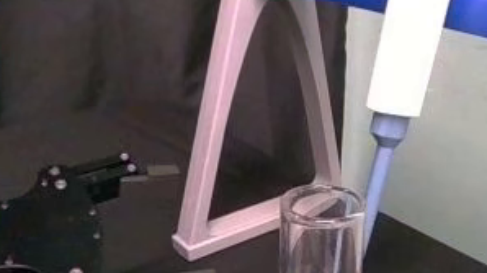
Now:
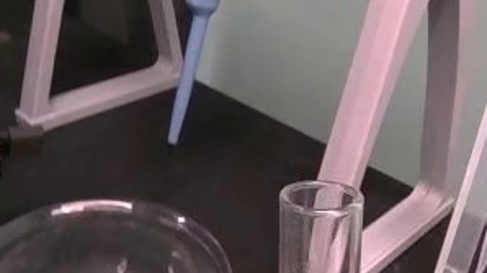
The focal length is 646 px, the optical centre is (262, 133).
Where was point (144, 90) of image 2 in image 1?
hidden
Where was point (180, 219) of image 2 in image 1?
out of view
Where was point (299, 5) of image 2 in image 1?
[454, 112]
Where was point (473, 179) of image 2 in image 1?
out of view
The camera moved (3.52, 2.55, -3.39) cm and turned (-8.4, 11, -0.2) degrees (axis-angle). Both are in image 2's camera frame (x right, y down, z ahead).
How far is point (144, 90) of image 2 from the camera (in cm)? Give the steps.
In image 1: hidden, so can't triangulate
Depth ≈ 61.5 cm
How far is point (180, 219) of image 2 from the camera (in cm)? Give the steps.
In image 1: out of view, so can't triangulate
Depth ≈ 25.9 cm
